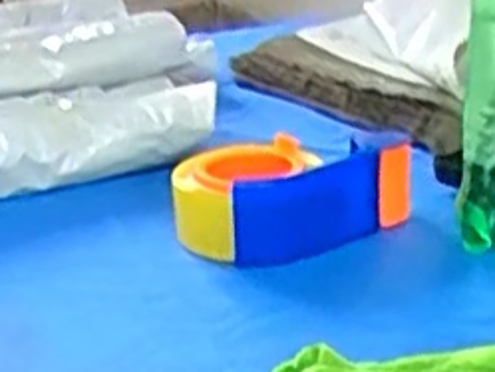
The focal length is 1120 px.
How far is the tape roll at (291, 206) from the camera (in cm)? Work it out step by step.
Opposite edges: (173, 211), (410, 182)
Physical size ≈ 16.5 cm
Apparent size = √((410 - 173)² + (211 - 182)²) = 239 px
Distance from the camera = focal length · physical size / apparent size = 1120 · 16.5 / 239 = 77.3 cm
